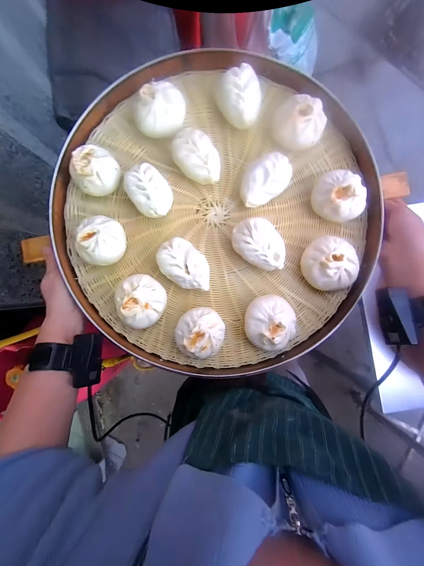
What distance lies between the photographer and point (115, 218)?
37.4cm

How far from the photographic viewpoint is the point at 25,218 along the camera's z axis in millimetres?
573

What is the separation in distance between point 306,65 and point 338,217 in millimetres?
1233

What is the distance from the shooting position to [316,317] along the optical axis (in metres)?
0.364

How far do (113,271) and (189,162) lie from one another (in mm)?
203

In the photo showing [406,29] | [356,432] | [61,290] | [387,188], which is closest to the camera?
[61,290]

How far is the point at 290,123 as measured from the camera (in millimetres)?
347

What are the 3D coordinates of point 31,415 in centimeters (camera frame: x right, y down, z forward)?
(-21.7, 15.9, 28.0)

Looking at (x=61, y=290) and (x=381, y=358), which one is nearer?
(x=61, y=290)

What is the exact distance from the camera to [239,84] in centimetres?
34.3

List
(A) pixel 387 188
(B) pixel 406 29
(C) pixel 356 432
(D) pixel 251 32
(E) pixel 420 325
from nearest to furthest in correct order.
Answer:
(E) pixel 420 325 < (A) pixel 387 188 < (D) pixel 251 32 < (C) pixel 356 432 < (B) pixel 406 29

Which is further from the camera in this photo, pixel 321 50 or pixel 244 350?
pixel 321 50

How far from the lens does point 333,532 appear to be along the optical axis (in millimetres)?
146

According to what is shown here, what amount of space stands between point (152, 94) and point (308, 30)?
3.953ft

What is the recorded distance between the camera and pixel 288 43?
100.8cm

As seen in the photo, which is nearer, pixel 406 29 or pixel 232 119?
pixel 232 119

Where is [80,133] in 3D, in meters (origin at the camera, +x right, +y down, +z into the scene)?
(-0.207, -0.234, 0.365)

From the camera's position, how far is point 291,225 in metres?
0.373

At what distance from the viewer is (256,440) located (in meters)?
0.215

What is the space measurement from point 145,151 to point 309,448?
1.469ft

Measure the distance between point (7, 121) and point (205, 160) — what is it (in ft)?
1.791

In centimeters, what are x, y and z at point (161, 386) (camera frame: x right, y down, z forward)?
(-27.4, 55.7, 125.4)

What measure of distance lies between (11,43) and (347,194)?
858 mm
